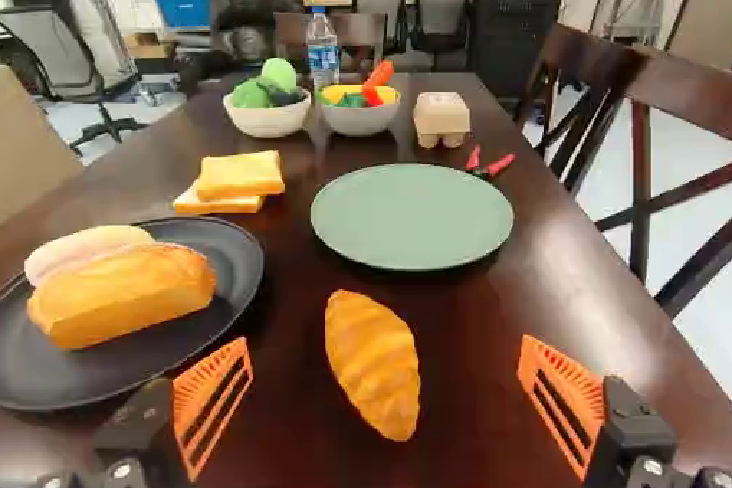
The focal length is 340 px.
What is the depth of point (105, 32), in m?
3.485
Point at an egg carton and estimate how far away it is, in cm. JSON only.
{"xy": [442, 118], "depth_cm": 60.4}
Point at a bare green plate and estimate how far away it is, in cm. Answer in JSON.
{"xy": [413, 218], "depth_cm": 45.1}
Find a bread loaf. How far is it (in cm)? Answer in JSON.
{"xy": [124, 297], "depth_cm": 27.9}
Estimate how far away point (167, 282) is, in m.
0.292
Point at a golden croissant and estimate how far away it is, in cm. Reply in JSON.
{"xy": [374, 364], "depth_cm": 24.0}
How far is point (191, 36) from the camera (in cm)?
315.8
